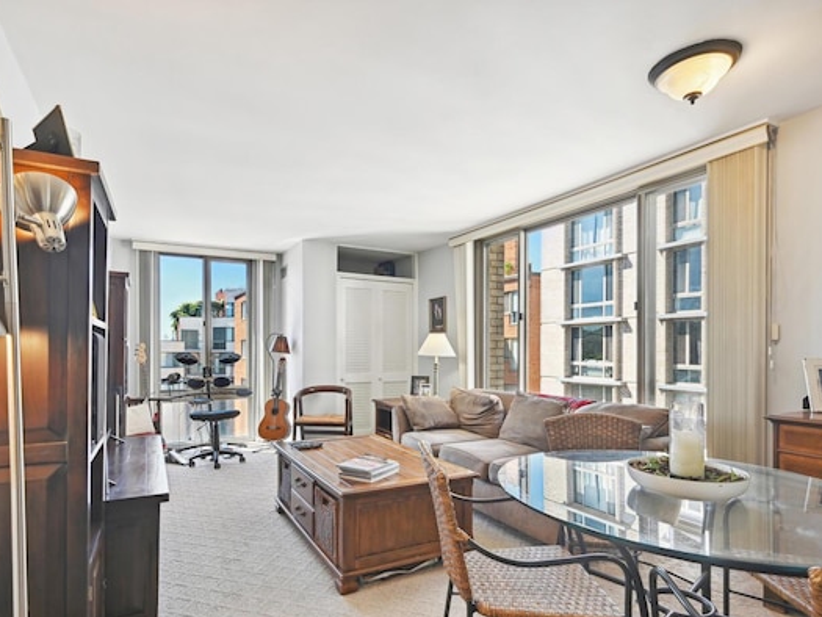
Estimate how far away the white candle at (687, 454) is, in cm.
156.8
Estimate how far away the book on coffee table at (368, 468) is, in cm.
264.1
